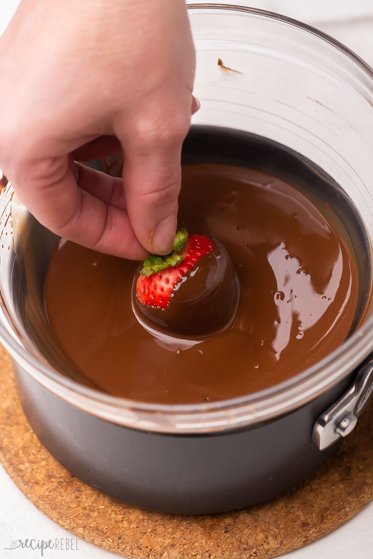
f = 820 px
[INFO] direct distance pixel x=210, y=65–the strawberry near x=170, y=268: 13.6 centimetres
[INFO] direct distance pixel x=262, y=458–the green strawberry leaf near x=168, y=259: 9.3 centimetres
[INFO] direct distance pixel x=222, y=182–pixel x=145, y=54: 14.2 centimetres
